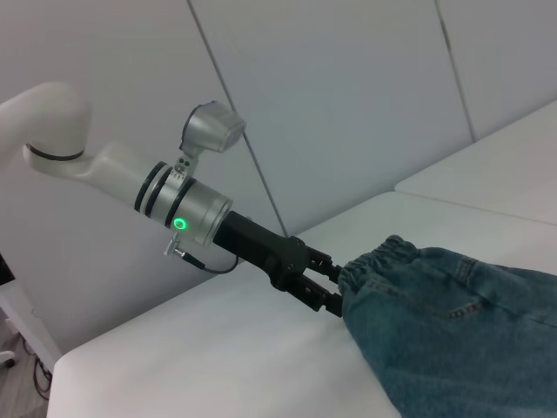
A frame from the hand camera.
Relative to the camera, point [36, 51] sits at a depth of 72.9 centimetres.
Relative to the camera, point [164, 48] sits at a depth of 77.4 centimetres.
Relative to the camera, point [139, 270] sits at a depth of 83.7 centimetres.
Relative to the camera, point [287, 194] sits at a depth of 87.6 centimetres.
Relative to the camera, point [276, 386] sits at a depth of 50.0 centimetres.
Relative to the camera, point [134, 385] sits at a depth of 61.5 centimetres.
